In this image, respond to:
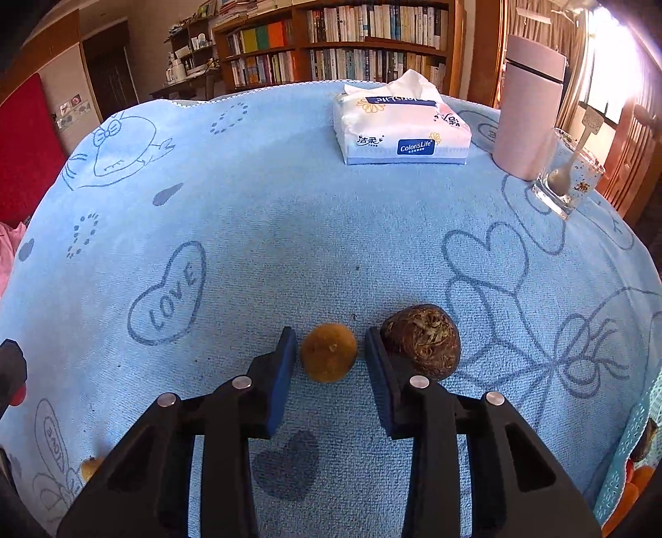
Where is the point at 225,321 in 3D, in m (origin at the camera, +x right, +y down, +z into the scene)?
(-0.058, 0.029, 0.135)

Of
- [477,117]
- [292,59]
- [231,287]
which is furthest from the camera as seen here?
[292,59]

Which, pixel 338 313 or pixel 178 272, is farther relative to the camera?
pixel 178 272

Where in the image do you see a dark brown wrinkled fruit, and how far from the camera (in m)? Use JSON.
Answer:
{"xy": [421, 342], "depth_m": 0.103}

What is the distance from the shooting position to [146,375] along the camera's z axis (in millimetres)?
115

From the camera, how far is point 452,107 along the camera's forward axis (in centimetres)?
27.2

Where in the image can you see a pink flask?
[530,108]

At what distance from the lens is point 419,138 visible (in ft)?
0.629

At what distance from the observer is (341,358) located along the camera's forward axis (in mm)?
104

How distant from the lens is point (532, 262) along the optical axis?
0.142 m

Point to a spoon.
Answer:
(567, 182)

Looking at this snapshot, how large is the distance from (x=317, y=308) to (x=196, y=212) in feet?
0.438

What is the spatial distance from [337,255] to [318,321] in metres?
0.043

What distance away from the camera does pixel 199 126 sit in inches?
11.66

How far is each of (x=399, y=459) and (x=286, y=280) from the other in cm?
11.4

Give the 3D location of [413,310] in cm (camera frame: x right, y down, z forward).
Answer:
(4.1, 1.9, 11.6)

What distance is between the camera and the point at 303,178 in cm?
20.2

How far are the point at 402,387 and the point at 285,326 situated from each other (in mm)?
64

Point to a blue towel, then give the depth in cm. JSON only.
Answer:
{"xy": [290, 215], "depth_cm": 17.6}

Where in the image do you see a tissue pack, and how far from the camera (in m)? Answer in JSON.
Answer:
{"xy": [401, 128], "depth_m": 0.187}

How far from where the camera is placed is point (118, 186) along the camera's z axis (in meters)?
0.232

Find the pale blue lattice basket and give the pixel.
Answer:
(626, 450)

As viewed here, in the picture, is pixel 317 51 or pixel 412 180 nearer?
pixel 412 180
